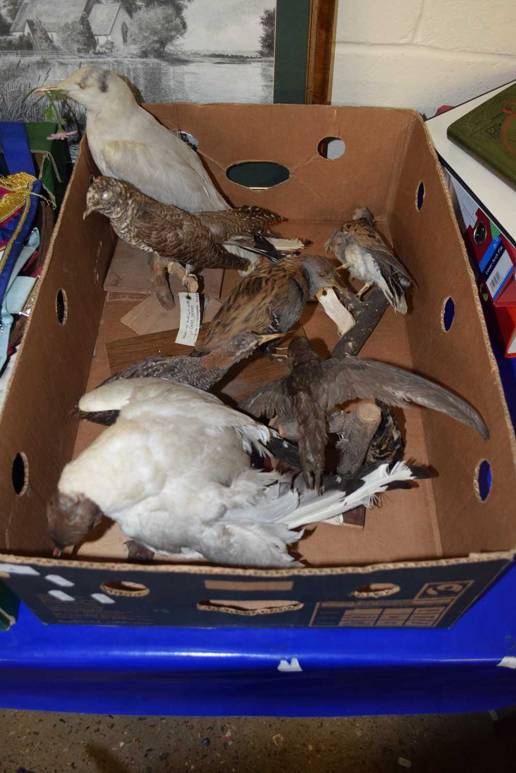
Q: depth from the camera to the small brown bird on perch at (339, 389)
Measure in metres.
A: approximately 0.663 m
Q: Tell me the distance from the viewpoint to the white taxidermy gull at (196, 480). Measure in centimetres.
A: approximately 60.2 cm
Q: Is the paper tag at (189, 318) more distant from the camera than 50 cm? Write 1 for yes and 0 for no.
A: 1
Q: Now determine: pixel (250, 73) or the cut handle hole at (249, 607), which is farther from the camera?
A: pixel (250, 73)
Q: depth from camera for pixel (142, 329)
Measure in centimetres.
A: approximately 87.4 cm
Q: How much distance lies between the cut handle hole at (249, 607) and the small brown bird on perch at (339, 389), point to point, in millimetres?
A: approximately 208 mm
